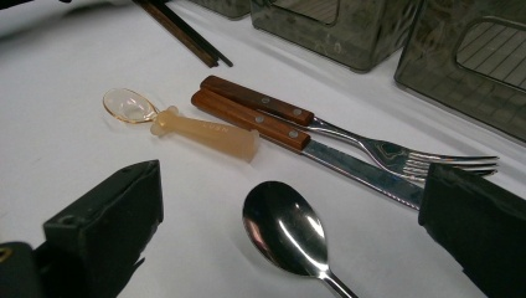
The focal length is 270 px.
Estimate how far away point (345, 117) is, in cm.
19.3
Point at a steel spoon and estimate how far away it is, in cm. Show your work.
Location: (285, 234)
Edges: (277, 266), (322, 228)
Size in the image = sqrt((322 - 277)^2 + (266 - 228)^2) = 59 px
Real size: about 2.9 cm
Depth = focal length * real size / size in the image = 270 * 2.9 / 59 = 13.3 cm
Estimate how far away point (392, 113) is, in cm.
19.1
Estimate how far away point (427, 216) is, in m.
0.085
